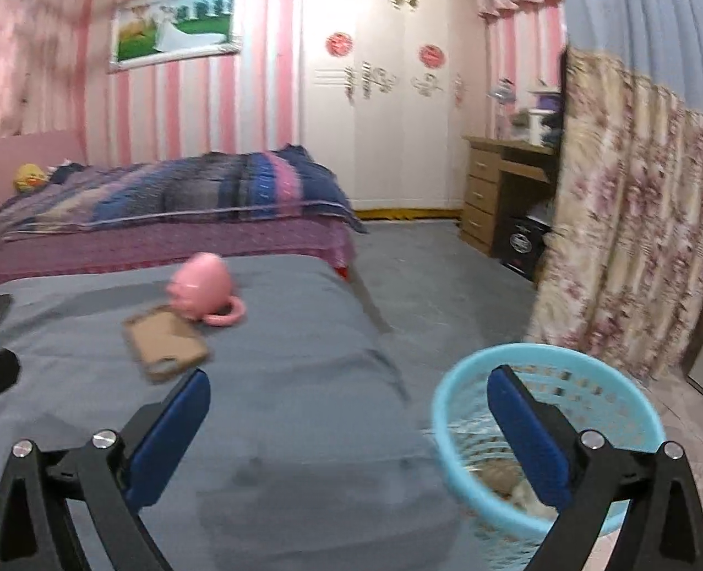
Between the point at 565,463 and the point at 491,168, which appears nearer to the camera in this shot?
the point at 565,463

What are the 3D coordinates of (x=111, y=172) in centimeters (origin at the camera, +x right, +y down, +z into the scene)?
(-185.1, -84.6, 202.6)

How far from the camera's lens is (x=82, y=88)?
80.52 inches

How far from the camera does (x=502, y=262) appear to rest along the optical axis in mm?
1911

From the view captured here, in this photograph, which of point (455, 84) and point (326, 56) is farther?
point (455, 84)

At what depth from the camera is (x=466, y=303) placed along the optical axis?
4.897ft

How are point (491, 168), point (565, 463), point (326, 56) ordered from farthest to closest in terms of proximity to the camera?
point (326, 56)
point (491, 168)
point (565, 463)

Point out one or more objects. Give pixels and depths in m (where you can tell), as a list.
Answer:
- floral curtain (638, 216)
- grey bed (291, 403): 0.289 m
- light blue plastic basket (598, 396): 0.307 m

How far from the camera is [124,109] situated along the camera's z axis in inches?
90.46

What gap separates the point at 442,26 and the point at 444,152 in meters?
1.119

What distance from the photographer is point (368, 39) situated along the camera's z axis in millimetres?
2063

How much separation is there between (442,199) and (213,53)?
2.432 meters

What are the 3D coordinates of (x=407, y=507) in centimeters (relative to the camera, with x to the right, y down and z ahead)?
(3.9, 15.6, 19.8)

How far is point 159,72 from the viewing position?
88.38 inches

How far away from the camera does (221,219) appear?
1.096 m

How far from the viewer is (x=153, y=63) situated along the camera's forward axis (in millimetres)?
2181

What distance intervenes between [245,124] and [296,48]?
0.844m

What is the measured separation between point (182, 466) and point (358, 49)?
2.666 meters
